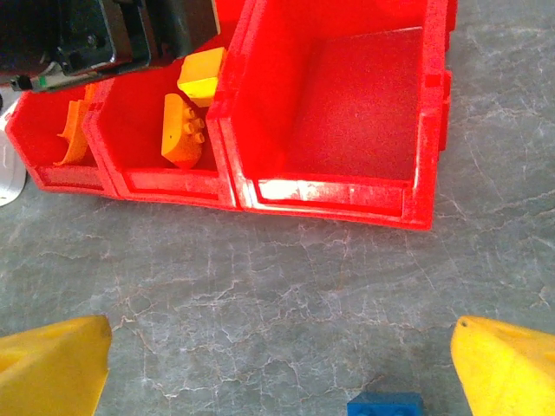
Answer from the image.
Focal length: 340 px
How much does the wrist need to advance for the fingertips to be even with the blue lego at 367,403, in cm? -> 3.2 centimeters
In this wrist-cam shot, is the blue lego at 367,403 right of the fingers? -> Yes
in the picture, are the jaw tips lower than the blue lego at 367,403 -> No
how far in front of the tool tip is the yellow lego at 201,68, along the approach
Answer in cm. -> 22.9 centimeters
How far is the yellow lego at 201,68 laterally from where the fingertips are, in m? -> 0.065 meters to the left
